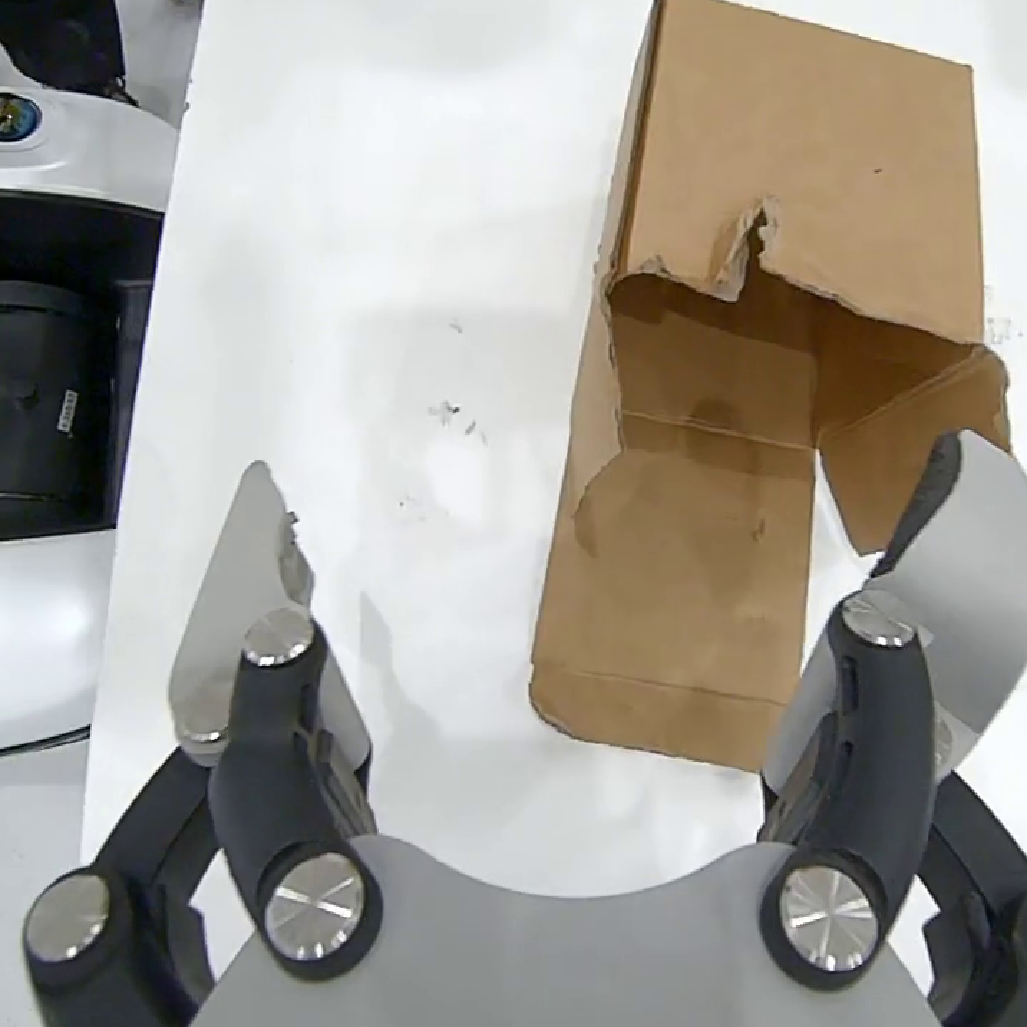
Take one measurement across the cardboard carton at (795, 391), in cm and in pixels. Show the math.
Real size ≈ 19.6 cm
Edge pixels: (727, 765), (860, 40)
Size in pixels = √((860 - 727)² + (765 - 40)²) = 737 px
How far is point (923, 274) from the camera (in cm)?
14.7
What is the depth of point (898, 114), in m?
0.158
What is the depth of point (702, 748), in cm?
19.3
